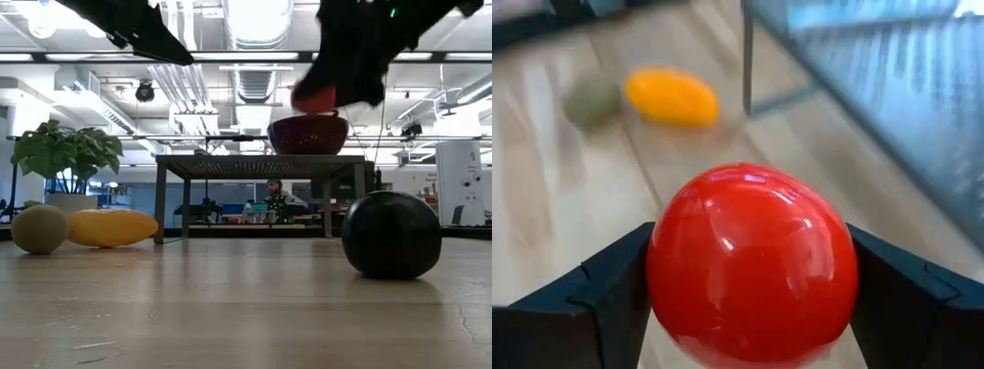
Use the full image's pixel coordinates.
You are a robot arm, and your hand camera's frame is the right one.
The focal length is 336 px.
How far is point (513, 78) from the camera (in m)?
0.454
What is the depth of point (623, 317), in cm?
7.4
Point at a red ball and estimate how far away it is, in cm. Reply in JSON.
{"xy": [751, 260], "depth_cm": 7.1}
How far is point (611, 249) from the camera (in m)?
0.083
